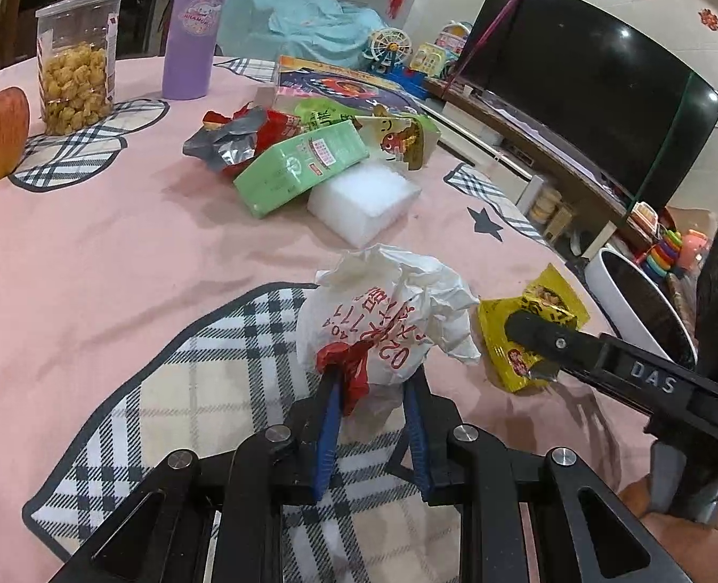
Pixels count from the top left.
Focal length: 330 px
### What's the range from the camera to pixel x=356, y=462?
11.9 centimeters

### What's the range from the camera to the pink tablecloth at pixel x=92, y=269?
12.9 centimeters

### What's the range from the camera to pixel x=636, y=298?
33.8 centimeters

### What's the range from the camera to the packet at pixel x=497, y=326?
17.4 centimeters

